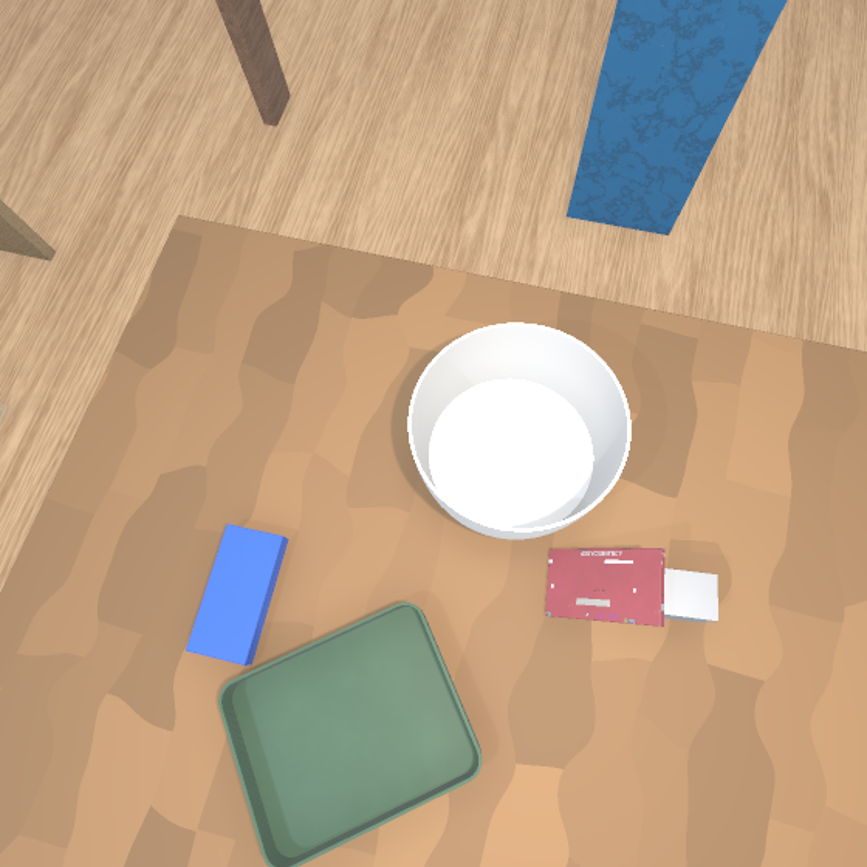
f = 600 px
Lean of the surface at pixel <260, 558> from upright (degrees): 90
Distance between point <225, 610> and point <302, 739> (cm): 15
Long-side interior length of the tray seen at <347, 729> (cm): 21
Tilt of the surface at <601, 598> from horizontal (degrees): 43
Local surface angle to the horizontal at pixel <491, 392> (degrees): 0
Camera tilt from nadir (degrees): 19
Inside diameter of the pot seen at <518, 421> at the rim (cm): 20
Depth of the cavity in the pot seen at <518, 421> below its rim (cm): 11
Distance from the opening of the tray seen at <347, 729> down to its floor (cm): 3
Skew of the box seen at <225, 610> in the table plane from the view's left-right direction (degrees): 78
